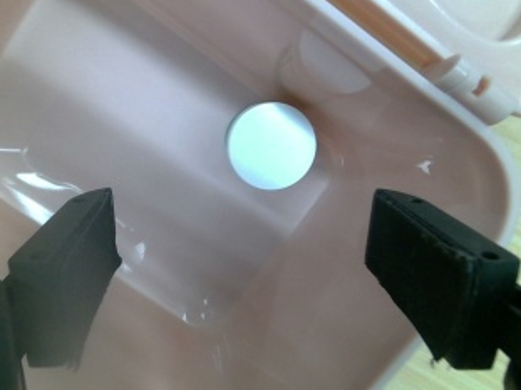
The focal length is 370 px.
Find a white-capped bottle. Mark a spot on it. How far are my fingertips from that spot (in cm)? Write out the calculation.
Where the fingertips would meet: at (237, 210), depth ~ 11.2 cm
White-capped bottle: at (270, 144), depth ~ 16.5 cm
Forward = object depth - fingertip depth = 16.5 - 11.2 = 5.3 cm
Right of the fingertips ~ 1.9 cm
Down from the fingertips ~ -2.6 cm
Distance = sqrt(forward**2 + right**2 + down**2) = sqrt(5.3**2 + 1.9**2 + (-2.6)**2) = 6.2 cm
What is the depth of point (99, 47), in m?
0.212
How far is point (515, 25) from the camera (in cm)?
12.0
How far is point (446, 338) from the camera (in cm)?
7.1
